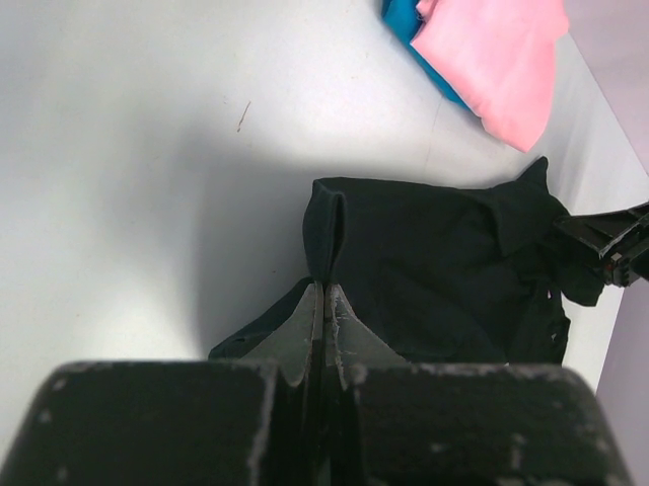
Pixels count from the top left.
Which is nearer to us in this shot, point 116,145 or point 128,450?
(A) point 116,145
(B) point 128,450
B
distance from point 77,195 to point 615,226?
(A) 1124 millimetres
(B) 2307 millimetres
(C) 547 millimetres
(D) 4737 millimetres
C
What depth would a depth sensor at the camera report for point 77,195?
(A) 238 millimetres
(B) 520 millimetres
A
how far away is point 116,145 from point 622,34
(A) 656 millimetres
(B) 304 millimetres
A
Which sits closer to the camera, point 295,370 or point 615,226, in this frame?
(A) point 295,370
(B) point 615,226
A
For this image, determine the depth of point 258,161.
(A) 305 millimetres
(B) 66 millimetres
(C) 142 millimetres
A
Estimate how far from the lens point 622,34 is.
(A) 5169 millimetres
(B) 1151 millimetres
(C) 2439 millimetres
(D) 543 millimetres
D
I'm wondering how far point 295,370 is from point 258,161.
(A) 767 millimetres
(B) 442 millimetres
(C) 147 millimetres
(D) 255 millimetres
D
